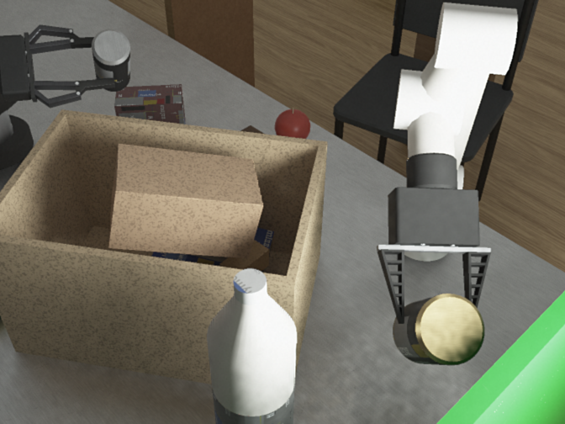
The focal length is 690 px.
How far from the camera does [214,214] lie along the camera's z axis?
2.766 feet

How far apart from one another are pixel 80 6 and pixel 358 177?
0.90m

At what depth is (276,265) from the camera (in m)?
1.06

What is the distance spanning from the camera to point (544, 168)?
8.465 ft

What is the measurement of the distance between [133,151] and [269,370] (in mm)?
359

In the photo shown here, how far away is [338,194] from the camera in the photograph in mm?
1186

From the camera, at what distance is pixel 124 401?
887mm

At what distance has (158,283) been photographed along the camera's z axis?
2.580 feet

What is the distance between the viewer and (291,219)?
1.03 metres

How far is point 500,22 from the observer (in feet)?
2.36

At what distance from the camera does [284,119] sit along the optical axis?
1250 millimetres

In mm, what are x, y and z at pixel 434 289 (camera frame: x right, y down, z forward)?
(227, 116, 1030)

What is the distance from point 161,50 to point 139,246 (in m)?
0.80

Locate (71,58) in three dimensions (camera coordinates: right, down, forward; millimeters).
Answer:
(-460, -334, 1508)

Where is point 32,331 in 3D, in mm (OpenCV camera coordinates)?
(-324, 154, 900)

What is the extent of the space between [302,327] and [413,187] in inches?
10.21
